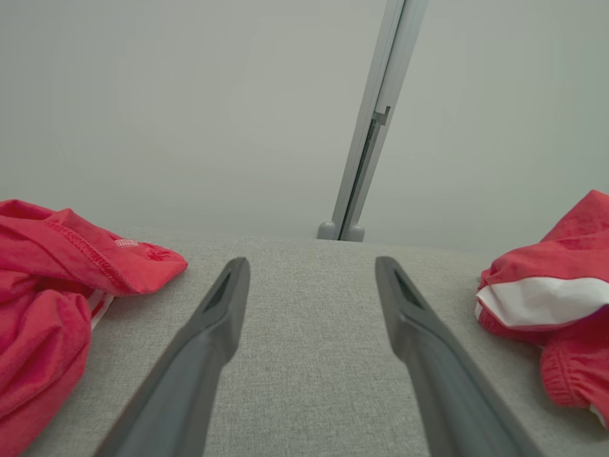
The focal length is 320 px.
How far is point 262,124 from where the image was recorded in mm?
602

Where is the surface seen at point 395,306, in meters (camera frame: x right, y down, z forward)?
(0.024, 0.021, 0.082)

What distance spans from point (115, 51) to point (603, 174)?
109.4cm

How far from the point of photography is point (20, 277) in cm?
15.0

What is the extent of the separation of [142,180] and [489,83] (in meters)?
0.704

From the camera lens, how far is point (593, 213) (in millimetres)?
261

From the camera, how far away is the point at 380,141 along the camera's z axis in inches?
25.68

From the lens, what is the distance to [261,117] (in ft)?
1.955

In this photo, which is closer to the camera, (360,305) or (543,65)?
(360,305)

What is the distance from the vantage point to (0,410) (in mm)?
119

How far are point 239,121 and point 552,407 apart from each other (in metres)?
0.582

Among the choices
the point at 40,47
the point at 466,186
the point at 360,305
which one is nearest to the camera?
the point at 360,305

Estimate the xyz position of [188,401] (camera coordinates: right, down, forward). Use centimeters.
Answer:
(-2.3, 3.4, 6.1)

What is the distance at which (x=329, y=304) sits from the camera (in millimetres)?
266

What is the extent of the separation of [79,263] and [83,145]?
507mm

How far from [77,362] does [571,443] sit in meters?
0.295

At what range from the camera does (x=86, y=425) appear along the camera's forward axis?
0.505ft

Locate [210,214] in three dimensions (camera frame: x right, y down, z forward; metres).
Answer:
(-0.194, -0.027, 0.672)

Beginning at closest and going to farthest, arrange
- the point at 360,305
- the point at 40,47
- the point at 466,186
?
the point at 360,305 → the point at 40,47 → the point at 466,186

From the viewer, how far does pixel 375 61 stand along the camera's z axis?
1.904 ft

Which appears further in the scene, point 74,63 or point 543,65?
point 543,65

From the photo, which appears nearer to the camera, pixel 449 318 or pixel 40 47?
pixel 449 318

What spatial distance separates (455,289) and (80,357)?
0.322m
